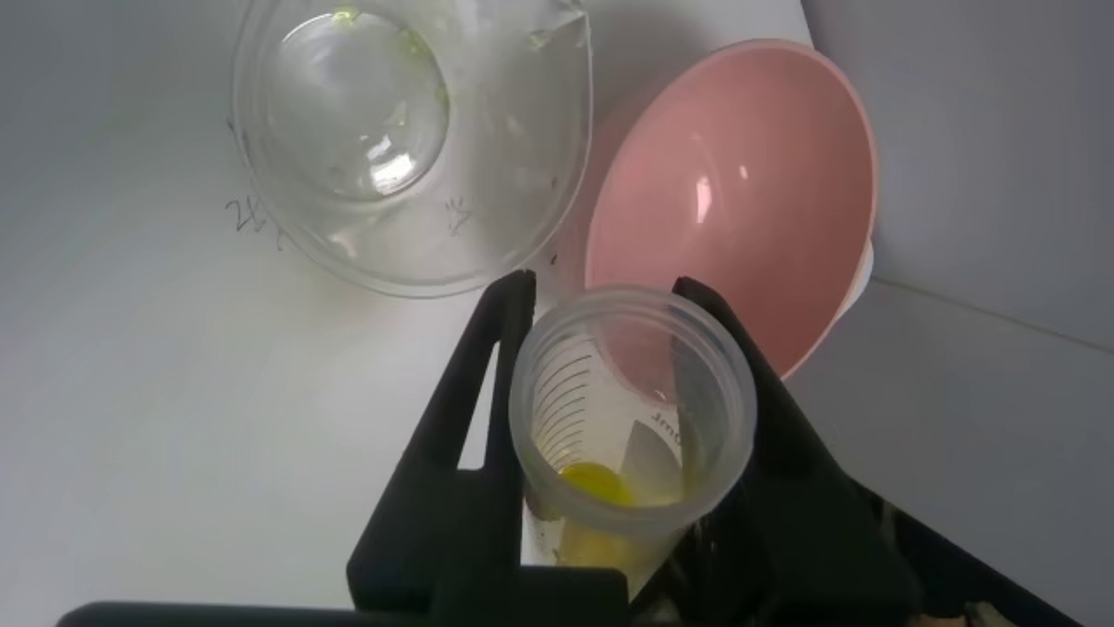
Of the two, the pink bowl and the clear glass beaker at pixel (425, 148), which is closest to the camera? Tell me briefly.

The clear glass beaker is closer.

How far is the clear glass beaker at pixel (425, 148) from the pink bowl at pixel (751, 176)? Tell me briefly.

I'd say 15.4cm.

